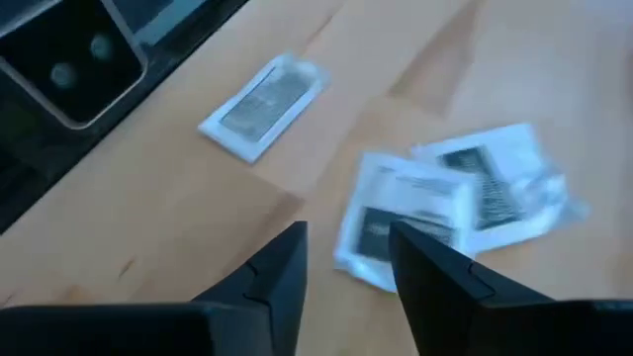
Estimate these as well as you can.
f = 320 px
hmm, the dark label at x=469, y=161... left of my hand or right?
My answer: right.
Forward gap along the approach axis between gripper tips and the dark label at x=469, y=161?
Approx. 42 mm.
